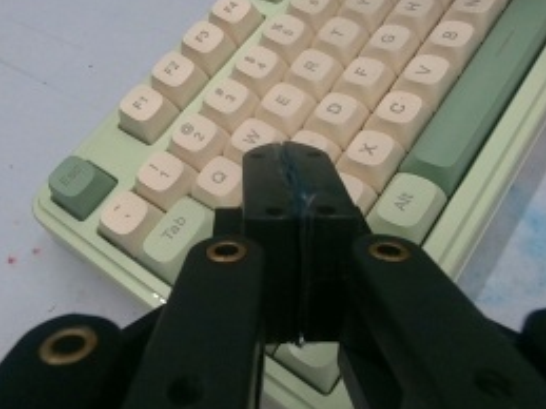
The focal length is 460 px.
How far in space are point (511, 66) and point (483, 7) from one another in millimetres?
30

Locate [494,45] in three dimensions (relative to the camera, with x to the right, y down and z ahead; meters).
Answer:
(0.077, -0.056, 0.162)

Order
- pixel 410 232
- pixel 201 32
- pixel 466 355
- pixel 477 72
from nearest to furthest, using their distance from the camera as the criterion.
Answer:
1. pixel 466 355
2. pixel 410 232
3. pixel 477 72
4. pixel 201 32

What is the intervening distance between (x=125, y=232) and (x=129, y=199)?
1.2 cm

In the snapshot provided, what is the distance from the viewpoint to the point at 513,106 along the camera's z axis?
6.12 inches

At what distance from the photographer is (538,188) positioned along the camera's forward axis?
0.162m

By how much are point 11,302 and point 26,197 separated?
0.054m

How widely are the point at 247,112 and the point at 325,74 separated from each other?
1.26 inches

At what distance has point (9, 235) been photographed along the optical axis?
20.3 centimetres

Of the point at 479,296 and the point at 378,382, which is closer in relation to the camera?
the point at 378,382

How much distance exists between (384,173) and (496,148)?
37 mm

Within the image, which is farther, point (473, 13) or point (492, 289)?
point (473, 13)

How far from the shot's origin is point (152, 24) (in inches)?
10.34

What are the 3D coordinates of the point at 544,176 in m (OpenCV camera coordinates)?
(0.095, -0.010, 0.164)

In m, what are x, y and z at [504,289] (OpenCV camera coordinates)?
(0.074, 0.027, 0.147)

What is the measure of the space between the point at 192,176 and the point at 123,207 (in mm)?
26

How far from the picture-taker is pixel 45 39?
0.280m

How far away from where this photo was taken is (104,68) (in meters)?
0.251

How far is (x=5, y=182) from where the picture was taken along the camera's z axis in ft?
0.727

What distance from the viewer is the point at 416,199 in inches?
5.44

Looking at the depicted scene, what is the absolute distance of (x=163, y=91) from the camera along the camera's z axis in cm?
17.8

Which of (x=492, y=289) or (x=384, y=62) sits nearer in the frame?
(x=492, y=289)

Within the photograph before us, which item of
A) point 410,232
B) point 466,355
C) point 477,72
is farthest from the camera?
point 477,72
